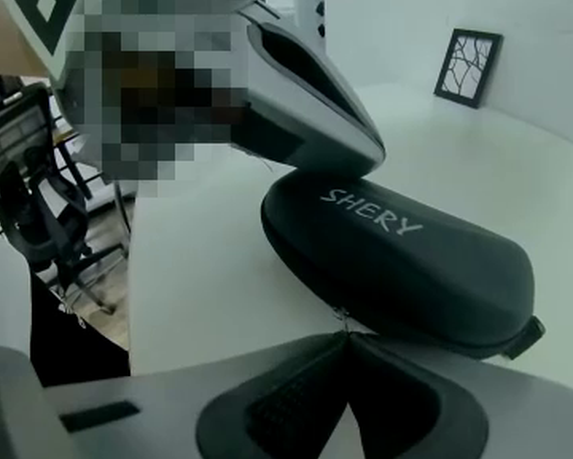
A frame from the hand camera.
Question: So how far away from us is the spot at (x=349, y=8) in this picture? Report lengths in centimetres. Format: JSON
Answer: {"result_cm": 58.5}

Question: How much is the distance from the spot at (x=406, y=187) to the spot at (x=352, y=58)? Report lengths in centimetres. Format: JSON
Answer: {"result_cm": 71.4}

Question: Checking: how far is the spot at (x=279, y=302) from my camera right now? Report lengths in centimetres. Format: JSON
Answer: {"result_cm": 14.5}

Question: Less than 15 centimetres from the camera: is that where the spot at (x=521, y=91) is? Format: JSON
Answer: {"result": false}

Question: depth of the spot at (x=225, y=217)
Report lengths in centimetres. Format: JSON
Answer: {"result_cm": 21.5}

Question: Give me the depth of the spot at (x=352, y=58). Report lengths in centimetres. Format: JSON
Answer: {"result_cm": 67.4}

